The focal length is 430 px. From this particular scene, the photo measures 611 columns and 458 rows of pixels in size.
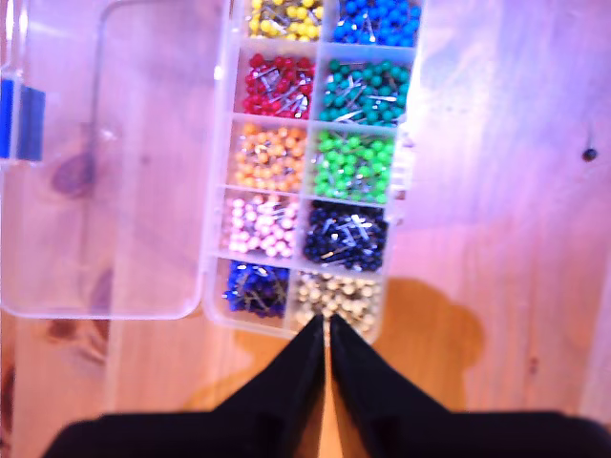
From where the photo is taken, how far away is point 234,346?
176 millimetres

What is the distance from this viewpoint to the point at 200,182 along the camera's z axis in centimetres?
17.3

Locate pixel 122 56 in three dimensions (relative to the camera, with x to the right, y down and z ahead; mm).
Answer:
(-77, -72, 176)

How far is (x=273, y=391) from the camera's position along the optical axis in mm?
87

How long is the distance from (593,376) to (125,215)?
187 mm

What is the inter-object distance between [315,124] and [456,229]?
2.47 inches

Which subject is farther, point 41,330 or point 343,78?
point 41,330

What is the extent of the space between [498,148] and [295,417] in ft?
0.38

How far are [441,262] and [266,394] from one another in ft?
0.31

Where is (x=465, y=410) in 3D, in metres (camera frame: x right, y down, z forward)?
(0.056, 0.065, 0.160)

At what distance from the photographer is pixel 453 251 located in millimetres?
156

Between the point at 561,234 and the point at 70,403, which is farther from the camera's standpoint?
the point at 70,403

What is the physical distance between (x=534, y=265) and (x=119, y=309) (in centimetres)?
16.4

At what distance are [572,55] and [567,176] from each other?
0.04 metres

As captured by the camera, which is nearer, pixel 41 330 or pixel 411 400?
pixel 411 400

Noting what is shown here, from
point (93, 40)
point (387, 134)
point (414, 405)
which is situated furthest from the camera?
point (93, 40)

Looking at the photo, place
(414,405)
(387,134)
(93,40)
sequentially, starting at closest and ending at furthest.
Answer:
(414,405), (387,134), (93,40)

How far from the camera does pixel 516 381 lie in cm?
15.5

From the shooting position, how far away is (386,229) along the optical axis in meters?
0.15

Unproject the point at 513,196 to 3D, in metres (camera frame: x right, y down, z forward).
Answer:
(0.070, -0.013, 0.151)

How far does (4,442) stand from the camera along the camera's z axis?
0.20m

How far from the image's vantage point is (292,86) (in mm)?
158

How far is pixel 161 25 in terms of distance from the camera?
0.563ft
